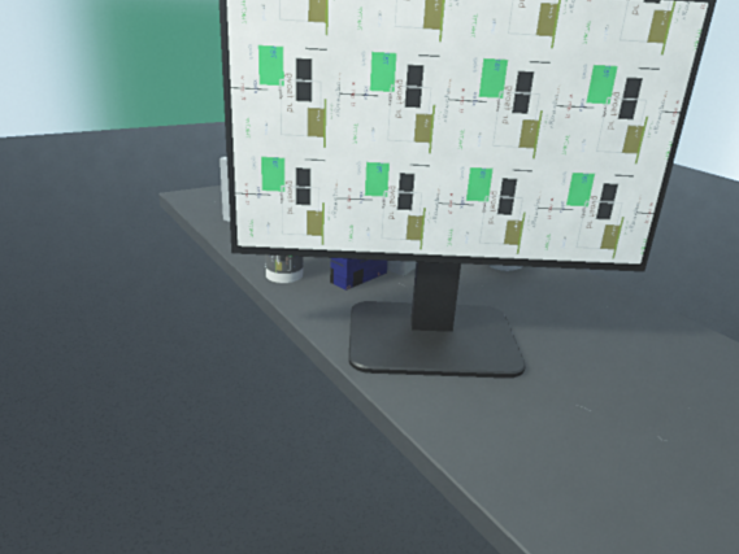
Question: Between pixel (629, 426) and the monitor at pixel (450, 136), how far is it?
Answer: 14.9 inches

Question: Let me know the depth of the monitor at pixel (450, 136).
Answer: 27.0 inches

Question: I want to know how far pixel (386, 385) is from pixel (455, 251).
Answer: 7.3 inches

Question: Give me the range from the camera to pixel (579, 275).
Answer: 40.1 inches

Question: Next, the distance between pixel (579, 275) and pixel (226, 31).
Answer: 26.9 inches

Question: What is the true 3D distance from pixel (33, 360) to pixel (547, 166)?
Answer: 78.7 inches

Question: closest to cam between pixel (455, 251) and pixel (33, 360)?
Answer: Pixel (455, 251)

